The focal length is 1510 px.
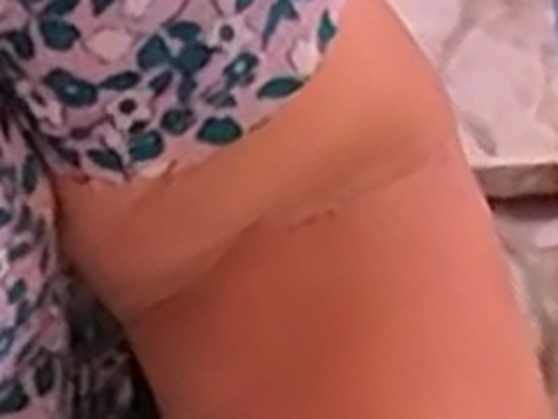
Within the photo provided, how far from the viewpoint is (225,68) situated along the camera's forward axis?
0.939ft

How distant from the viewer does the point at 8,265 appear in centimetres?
29.3

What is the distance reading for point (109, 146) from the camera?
0.954 ft

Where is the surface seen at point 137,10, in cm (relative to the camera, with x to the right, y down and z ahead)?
(-2.5, -3.5, 26.8)

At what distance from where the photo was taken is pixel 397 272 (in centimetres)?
32.2

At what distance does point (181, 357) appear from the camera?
1.115 ft

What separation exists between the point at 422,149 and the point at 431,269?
2.6cm

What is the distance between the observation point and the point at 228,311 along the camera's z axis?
329 millimetres

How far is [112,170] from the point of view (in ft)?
0.98

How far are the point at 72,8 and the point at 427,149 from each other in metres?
0.10

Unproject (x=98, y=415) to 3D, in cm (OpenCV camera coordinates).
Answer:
(-4.5, 5.1, 38.0)

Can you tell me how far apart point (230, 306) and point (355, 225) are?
0.106 feet

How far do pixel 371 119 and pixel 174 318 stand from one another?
0.210 feet

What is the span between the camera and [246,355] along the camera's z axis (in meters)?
0.33

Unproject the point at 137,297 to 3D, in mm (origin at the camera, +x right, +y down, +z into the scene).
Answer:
(-33, 20, 352)

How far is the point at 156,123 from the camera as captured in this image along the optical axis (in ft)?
0.94
